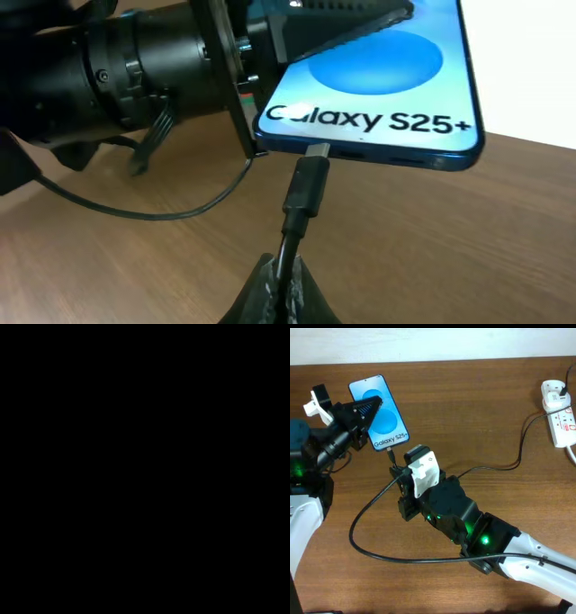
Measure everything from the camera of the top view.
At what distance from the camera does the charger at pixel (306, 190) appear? As far as I can tell, the charger at pixel (306, 190) is 9 cm from the camera.
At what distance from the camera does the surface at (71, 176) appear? As far as I can tell, the surface at (71, 176) is 65 cm from the camera.
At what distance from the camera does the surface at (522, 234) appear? As far as I can tell, the surface at (522, 234) is 35 cm from the camera.
